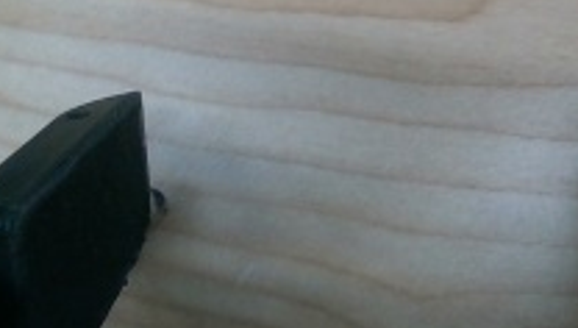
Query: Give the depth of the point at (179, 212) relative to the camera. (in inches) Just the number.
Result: 4.5
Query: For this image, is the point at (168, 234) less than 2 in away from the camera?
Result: no
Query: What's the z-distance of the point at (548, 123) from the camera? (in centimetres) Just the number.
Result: 11.5
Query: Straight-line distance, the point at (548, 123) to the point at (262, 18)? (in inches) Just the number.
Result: 2.4
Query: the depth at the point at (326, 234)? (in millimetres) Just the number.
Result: 110
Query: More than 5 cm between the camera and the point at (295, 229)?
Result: yes
